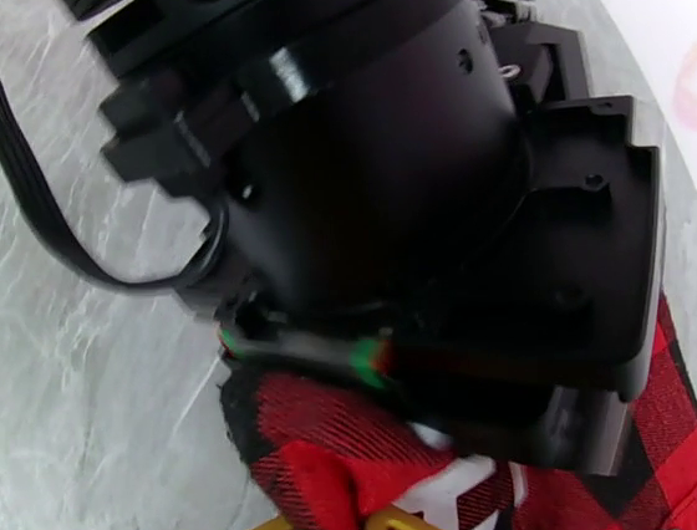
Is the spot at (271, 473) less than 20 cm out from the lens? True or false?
true

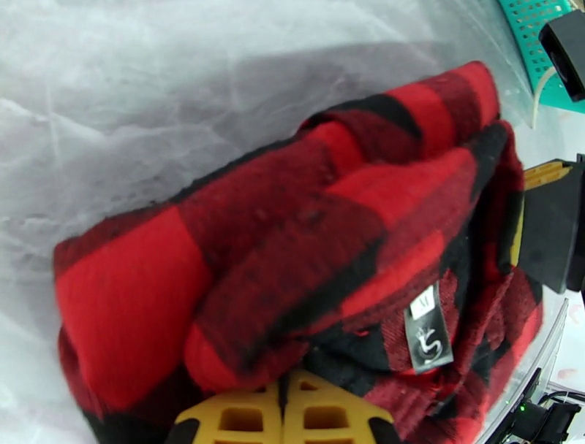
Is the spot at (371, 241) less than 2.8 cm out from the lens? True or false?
false

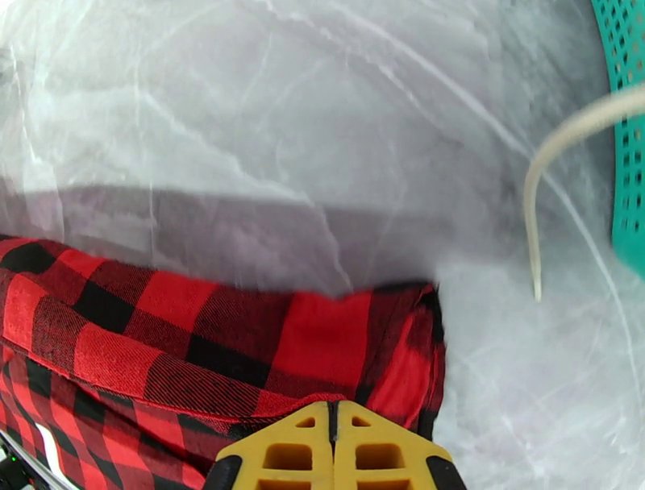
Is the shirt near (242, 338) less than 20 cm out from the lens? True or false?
true

